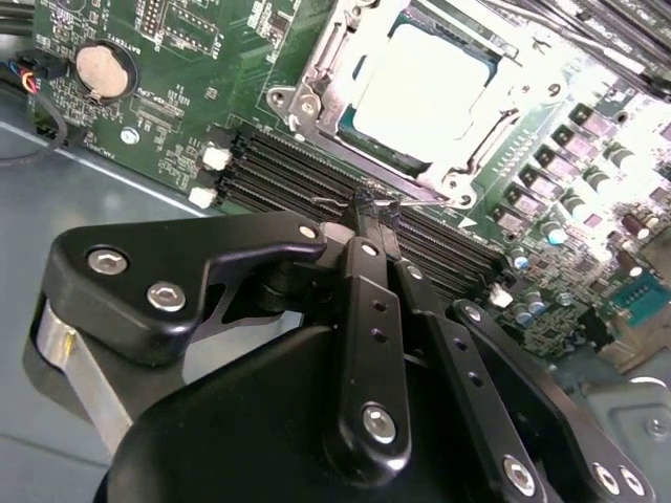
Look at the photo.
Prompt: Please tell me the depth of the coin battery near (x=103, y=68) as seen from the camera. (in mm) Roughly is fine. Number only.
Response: 162

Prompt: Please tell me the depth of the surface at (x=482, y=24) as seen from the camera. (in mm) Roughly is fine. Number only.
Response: 148

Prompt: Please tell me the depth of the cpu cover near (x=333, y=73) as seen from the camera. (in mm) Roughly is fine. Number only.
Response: 158

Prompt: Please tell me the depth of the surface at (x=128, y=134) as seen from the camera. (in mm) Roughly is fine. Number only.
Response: 181

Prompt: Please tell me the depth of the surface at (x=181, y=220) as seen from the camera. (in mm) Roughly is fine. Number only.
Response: 92

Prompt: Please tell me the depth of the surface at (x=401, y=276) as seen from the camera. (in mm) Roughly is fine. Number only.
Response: 120

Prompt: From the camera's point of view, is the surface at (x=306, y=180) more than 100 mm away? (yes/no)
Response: yes

